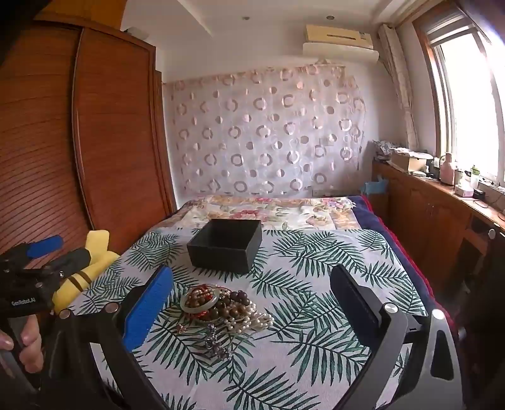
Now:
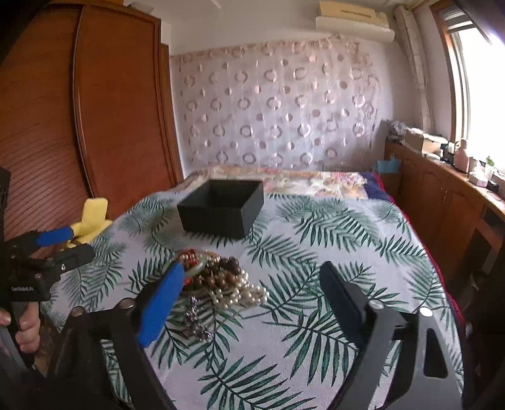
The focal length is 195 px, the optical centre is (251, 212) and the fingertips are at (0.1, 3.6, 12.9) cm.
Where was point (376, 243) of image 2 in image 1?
[362, 270]
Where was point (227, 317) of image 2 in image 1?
[242, 339]
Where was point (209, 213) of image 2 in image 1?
[216, 253]
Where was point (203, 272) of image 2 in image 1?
[217, 304]
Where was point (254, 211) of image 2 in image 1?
[254, 249]
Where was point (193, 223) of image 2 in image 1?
[202, 261]
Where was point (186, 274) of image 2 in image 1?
[202, 307]
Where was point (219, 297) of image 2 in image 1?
[233, 324]
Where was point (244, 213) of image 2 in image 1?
[247, 252]
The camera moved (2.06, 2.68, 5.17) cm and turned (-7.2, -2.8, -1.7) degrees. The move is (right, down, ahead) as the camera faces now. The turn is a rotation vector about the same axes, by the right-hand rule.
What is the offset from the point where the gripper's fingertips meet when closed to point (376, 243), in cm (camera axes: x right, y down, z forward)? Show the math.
Match in image 1: (362, 270)
Lens distortion: too large to triangulate
Depth: about 27.2 cm
Right of the camera: about 20.8 cm
Down from the camera: about 5.2 cm
From the fingertips = (right, down, depth) - fingertips = (20.8, 5.2, 27.2) - (0.1, 3.6, 12.9) = (20.7, 1.6, 14.3) cm
Between the fingers? no
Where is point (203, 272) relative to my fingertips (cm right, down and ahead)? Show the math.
Match in image 1: (217, 304)
Lens distortion: small
Without the rotation = (217, 304) rotated by (7.2, 2.8, 1.7) degrees = (226, 274)
Parallax in x = 226 - 203 = 23 px
Pixels from centre = 226 - 251 = -25 px
Depth = (focal length * move right - pixels from centre * move ahead) / parallax = (195 * 2.06 - (-25) * 5.17) / 23 = (401.7 - (-129.25)) / 23 = 530.95 / 23 = 23.1 cm
Right of the camera: about -6.0 cm
Down from the camera: about 7.4 cm
From the fingertips = (right, down, depth) - fingertips = (-6.0, 7.4, 23.1) - (0.1, 3.6, 12.9) = (-6.1, 3.8, 10.2) cm
Between the fingers? no
